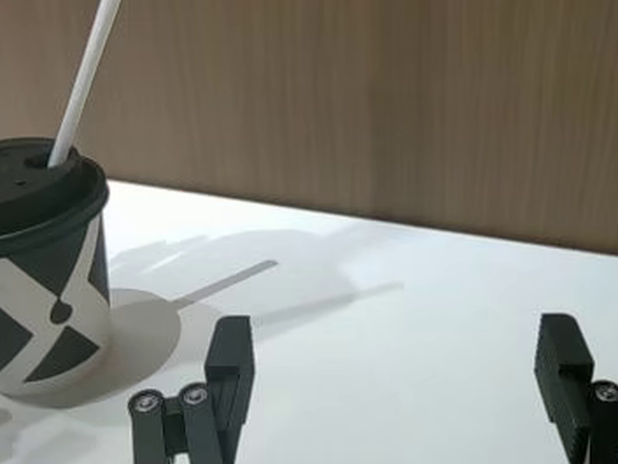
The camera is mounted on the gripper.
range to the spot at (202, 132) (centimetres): 49
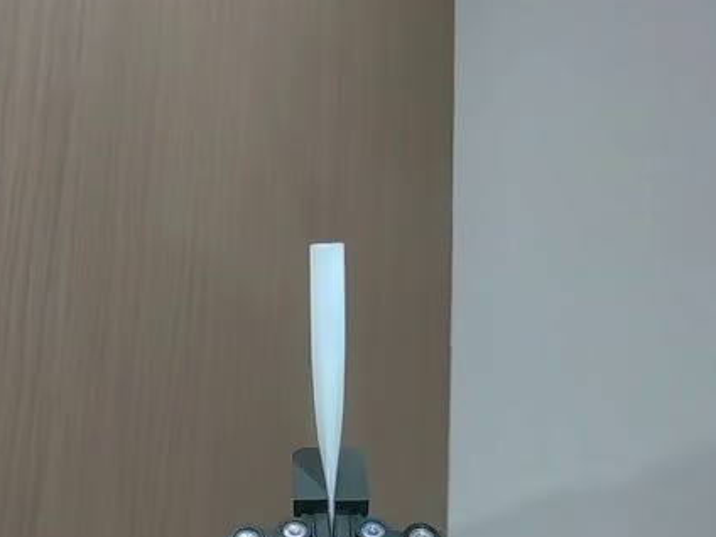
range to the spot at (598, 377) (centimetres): 67
